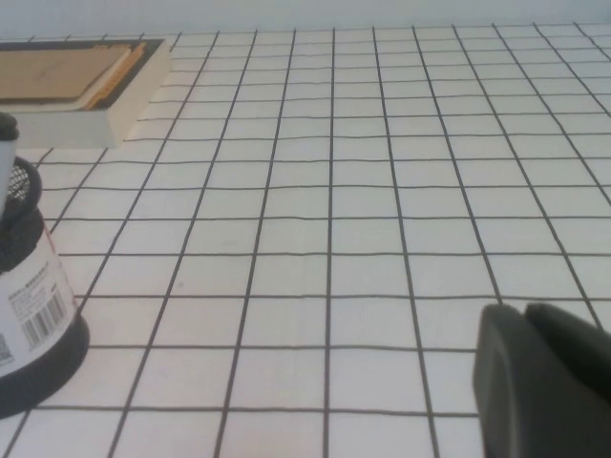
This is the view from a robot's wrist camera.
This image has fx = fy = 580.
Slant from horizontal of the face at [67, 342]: 90°
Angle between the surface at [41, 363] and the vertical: 1°
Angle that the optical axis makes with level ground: 36°
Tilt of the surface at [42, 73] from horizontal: 4°
